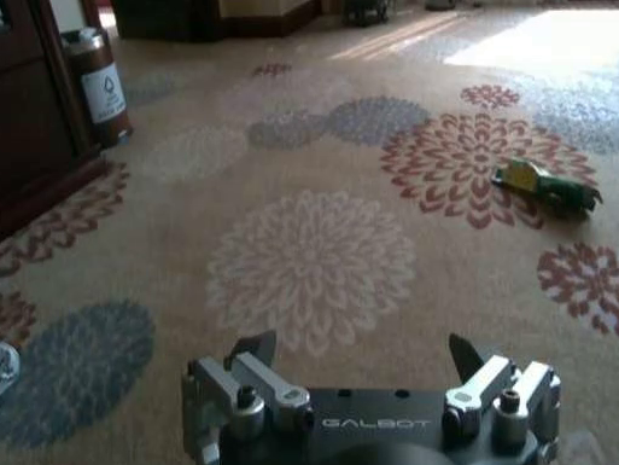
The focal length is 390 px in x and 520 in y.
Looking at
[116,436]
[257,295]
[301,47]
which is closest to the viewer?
[116,436]

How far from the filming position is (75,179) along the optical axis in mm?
1190

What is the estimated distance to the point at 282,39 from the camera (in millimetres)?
2438

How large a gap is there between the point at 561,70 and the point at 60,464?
1.876m

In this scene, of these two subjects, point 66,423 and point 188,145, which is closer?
point 66,423

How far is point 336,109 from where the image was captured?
1.475 metres

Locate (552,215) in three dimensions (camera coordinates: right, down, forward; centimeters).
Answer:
(55.9, -2.9, 85.7)

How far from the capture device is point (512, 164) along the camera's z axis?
96.5 cm

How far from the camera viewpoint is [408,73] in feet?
5.634

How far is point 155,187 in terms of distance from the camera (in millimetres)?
1169

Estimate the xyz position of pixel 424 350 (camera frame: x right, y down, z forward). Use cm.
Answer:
(19.2, 14.8, 64.6)

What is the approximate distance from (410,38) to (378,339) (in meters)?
1.855

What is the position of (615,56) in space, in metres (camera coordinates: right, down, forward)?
(1.381, -0.596, 1.626)

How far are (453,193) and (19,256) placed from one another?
1.052 metres

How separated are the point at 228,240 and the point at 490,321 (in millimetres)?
584

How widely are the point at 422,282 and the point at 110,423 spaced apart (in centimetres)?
56.0

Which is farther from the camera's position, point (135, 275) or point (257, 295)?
point (135, 275)

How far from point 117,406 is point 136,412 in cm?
3.7

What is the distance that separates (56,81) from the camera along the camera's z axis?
43.99 inches

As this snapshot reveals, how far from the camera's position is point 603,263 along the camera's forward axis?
0.729 meters

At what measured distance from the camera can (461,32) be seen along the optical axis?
2180 millimetres

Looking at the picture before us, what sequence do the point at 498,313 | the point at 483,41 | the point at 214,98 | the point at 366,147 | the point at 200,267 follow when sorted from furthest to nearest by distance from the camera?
the point at 483,41 → the point at 214,98 → the point at 366,147 → the point at 200,267 → the point at 498,313

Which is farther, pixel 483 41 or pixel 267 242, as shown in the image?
pixel 483 41
